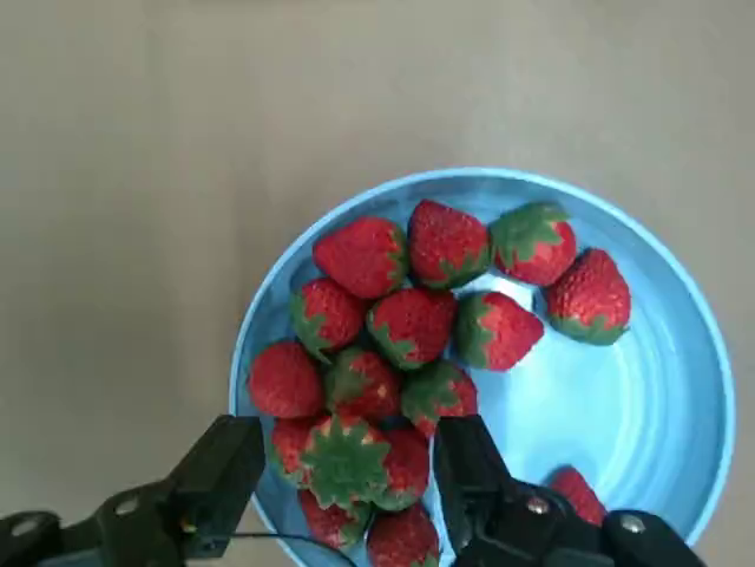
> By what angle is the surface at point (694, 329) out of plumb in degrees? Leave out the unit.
26
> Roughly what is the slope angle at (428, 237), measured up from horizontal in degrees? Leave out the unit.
38
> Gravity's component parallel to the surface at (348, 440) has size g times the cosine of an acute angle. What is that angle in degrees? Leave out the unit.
66
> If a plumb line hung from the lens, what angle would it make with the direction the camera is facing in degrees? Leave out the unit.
10
